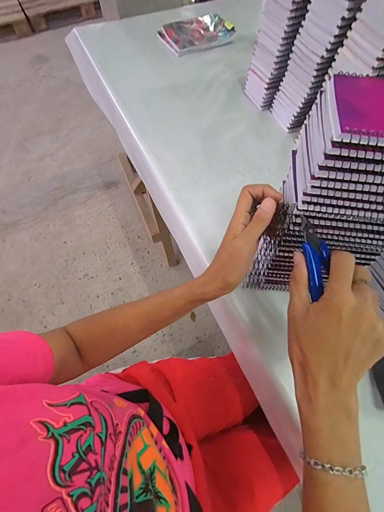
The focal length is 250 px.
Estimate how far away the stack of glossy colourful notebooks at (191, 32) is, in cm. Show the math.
Edges: (162, 42), (234, 25)
Real size ~ 22.9 cm
Size in the image = sqrt((234 - 162)**2 + (42 - 25)**2) = 74 px
Distance = focal length * real size / size in the image = 250 * 22.9 / 74 = 77.4 cm
